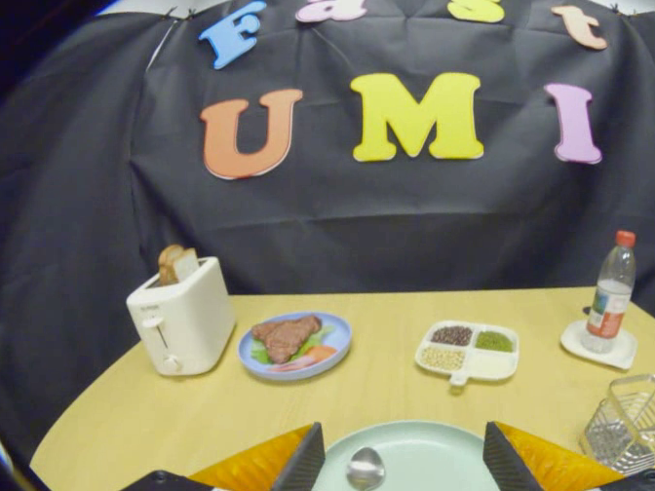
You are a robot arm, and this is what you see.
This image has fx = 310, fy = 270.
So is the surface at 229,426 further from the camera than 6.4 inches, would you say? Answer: yes
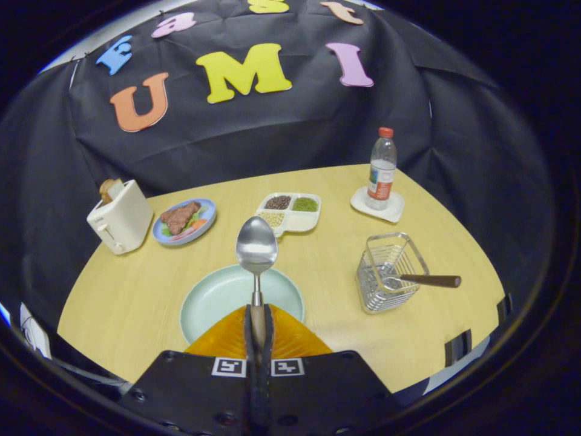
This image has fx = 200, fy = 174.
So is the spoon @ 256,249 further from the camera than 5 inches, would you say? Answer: yes
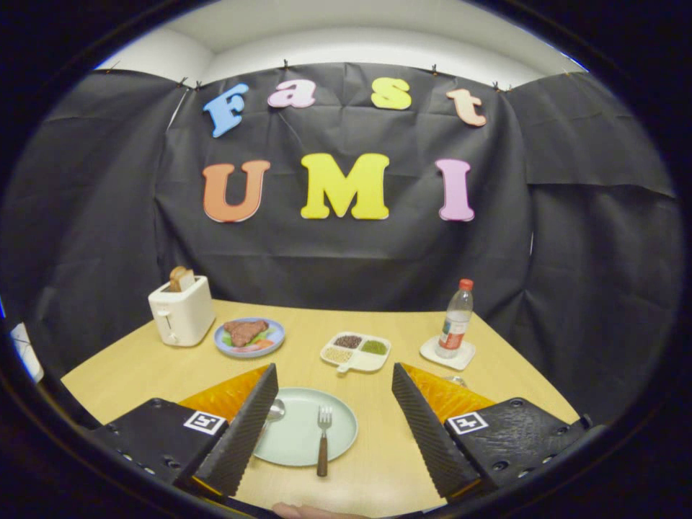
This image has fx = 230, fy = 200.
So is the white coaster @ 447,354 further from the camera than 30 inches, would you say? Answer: no
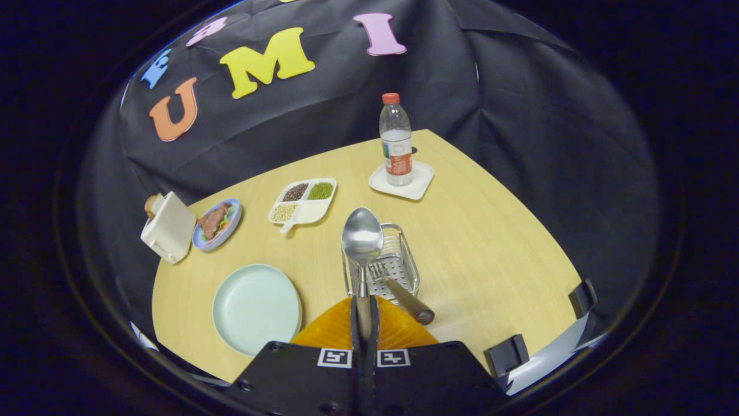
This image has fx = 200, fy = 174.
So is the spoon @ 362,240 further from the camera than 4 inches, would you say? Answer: yes
